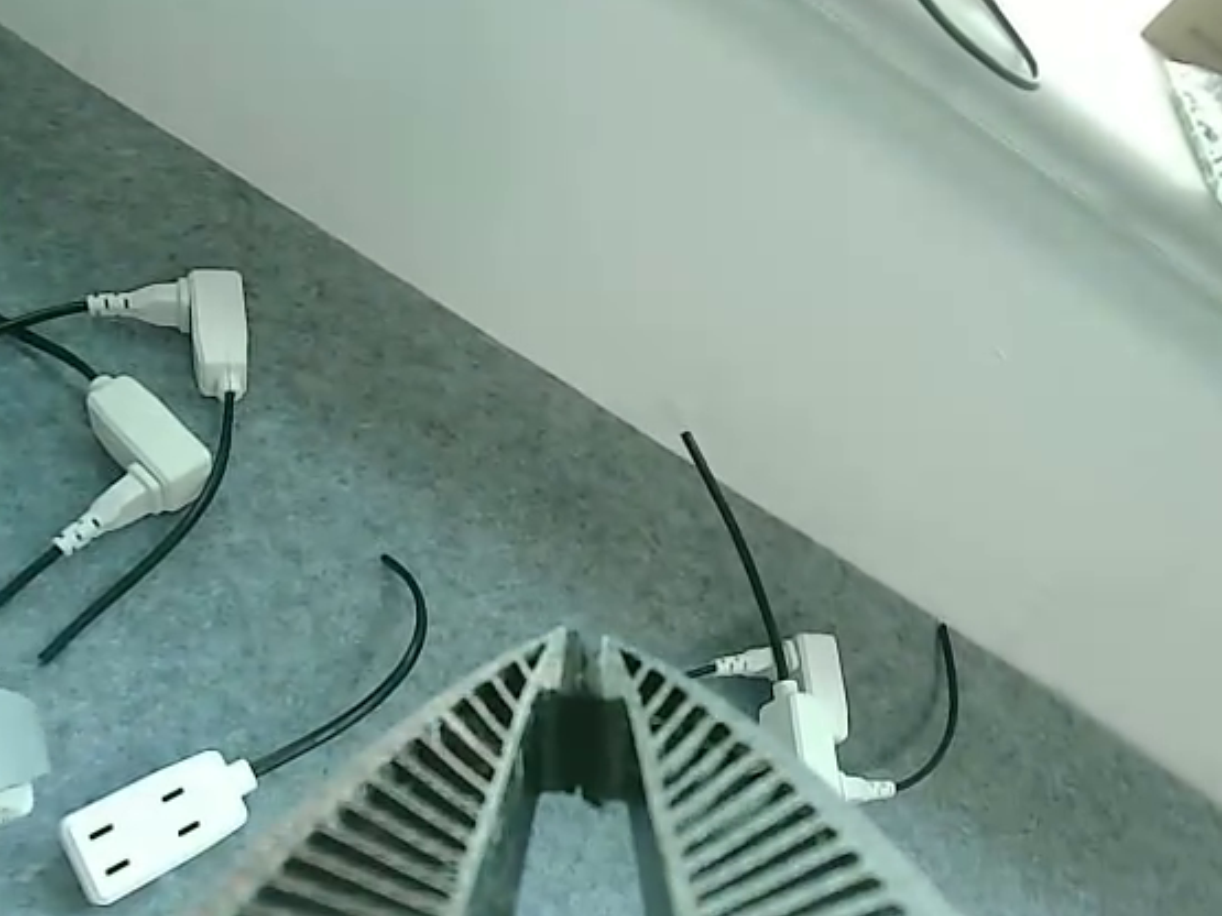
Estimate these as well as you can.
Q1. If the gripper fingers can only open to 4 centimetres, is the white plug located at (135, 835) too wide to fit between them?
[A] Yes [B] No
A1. B

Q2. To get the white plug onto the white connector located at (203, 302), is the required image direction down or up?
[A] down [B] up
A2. B

